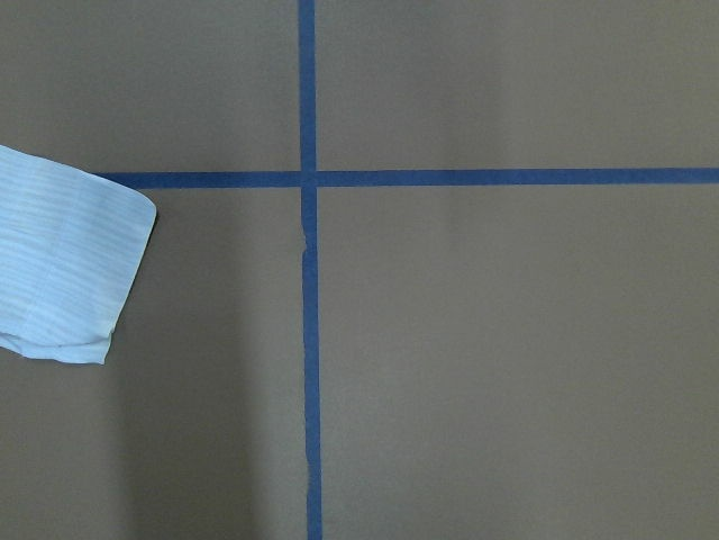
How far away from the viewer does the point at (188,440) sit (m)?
around 0.335 m
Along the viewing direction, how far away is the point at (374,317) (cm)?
around 33.5 cm
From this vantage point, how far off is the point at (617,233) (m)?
around 0.337 m
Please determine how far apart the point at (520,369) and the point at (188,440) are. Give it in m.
around 0.221 m
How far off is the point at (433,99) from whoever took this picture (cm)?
around 32.5 cm
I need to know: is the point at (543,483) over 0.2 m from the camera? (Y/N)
Y
